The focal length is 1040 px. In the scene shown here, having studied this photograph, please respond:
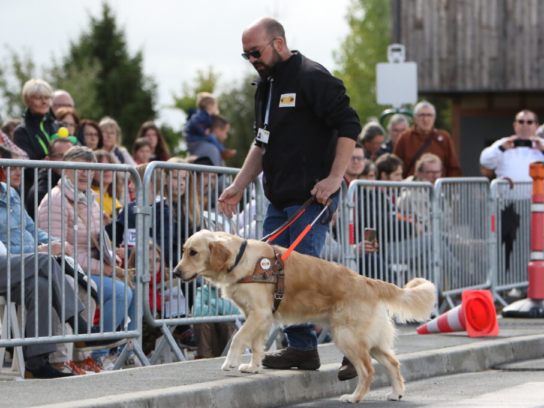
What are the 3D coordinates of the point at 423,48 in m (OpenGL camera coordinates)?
(3.45, 3.52, -23.58)

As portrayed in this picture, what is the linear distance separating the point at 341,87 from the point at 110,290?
7.40 ft

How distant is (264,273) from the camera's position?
245 inches

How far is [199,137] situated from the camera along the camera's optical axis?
1391cm

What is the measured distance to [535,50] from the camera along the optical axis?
23.6 m

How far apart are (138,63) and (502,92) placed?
3633 cm

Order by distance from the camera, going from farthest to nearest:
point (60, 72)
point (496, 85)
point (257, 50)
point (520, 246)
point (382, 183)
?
point (60, 72)
point (496, 85)
point (520, 246)
point (382, 183)
point (257, 50)

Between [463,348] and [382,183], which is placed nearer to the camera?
[463,348]

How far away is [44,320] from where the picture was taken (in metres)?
6.91

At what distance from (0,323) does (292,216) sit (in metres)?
2.27

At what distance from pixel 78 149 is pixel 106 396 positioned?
11.1 feet

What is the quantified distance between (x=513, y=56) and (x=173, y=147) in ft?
134

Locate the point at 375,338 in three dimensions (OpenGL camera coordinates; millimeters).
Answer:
(636, -830, -6402)

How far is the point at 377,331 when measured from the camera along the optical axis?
6.41 metres

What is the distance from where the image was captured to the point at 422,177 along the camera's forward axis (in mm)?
11975

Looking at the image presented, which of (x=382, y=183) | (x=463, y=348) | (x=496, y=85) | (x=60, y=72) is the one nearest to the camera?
(x=463, y=348)

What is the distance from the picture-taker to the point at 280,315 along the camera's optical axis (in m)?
6.35

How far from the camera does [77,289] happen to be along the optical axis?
6.98 metres

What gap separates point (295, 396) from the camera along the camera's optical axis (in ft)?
21.8

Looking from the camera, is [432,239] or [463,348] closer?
[463,348]

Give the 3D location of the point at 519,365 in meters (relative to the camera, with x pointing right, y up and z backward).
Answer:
(2.09, -1.36, -8.76)

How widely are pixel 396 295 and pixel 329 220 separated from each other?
2.14ft

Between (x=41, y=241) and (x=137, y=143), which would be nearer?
(x=41, y=241)
